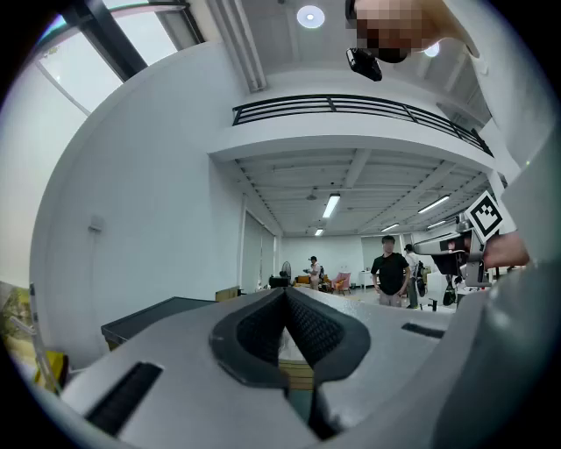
Tell me the distance from the viewpoint to pixel (183, 137). [metres]
1.04 m
From pixel (311, 229), how far is pixel (232, 162)? [metres]
4.34 m
Please report the distance between the lens and pixel (335, 245). [metres]
5.69 m
Judging by depth only, is pixel (384, 198) nearer to the viewer than pixel (360, 224)? (Y/N)
Y
Where along the depth axis is pixel (311, 229), counting from the camera? [metres]
5.53 m
I'm checking: pixel (232, 162) further than 1.1 m from the camera? (Y/N)
Y
Along the viewing direction, how far away is pixel (286, 191)? [metres]
2.91 m
